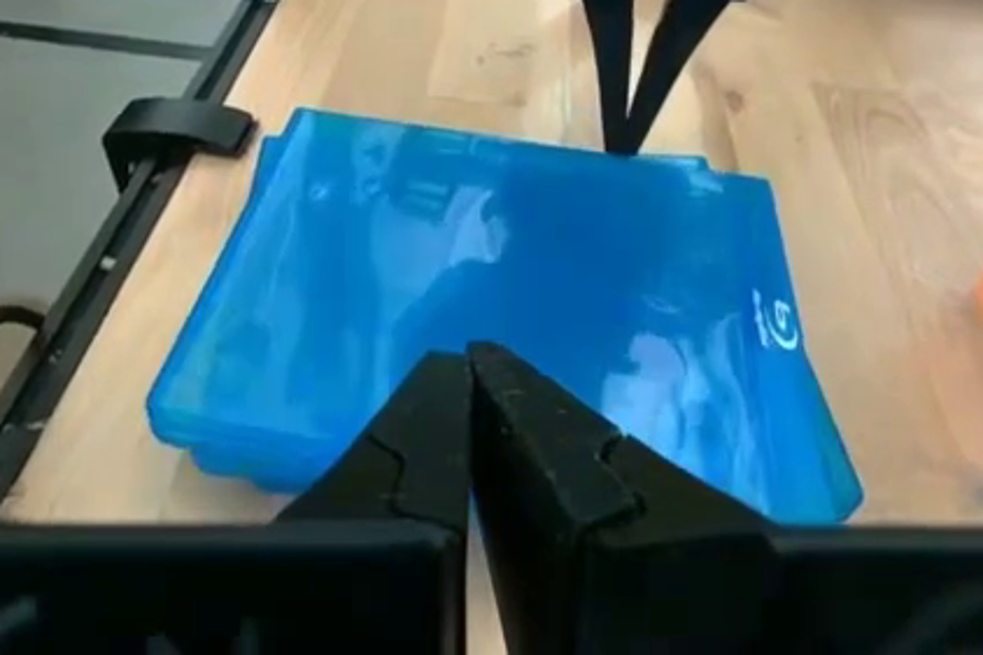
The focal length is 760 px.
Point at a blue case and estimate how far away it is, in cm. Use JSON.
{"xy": [427, 238], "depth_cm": 24.0}
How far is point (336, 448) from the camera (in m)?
0.188
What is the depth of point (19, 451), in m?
0.220
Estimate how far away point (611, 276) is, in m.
0.235
